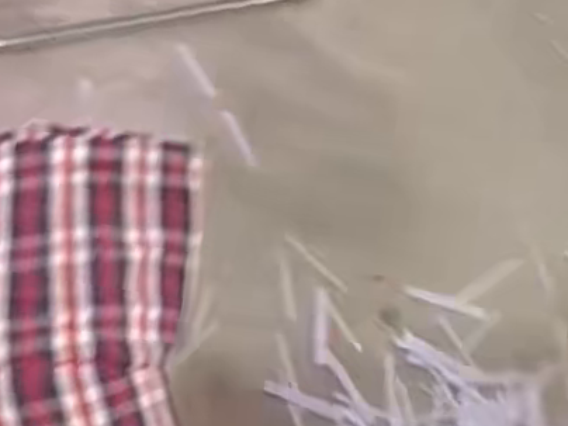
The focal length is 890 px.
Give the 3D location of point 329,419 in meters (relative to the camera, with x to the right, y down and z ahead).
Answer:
(0.061, 0.275, 1.180)

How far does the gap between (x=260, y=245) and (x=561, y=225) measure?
438 millimetres

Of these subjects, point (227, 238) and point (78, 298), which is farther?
point (227, 238)

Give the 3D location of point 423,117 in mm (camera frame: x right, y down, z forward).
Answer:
(213, -144, 1406)

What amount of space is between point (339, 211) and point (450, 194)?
0.17 meters

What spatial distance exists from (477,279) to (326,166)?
0.911ft

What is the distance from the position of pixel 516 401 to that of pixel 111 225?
692 mm

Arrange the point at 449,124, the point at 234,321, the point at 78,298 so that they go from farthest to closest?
the point at 449,124
the point at 234,321
the point at 78,298

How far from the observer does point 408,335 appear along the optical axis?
124.4cm

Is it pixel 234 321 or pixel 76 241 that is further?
pixel 234 321

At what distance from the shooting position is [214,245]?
1276 millimetres

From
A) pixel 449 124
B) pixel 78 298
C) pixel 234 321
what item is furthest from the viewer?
pixel 449 124

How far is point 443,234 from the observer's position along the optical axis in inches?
51.71

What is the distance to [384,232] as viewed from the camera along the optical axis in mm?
1308

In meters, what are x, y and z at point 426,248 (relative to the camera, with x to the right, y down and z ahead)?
(0.203, 0.051, 1.298)

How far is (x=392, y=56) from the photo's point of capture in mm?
1461

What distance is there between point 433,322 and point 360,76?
1.402 ft

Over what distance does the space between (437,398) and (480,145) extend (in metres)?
0.40

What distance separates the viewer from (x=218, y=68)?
1.44 meters

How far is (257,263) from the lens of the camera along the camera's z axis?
4.168 feet

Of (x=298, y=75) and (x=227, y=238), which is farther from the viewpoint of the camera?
(x=298, y=75)

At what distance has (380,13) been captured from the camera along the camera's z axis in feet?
4.93

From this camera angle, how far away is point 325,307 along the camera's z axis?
4.106ft
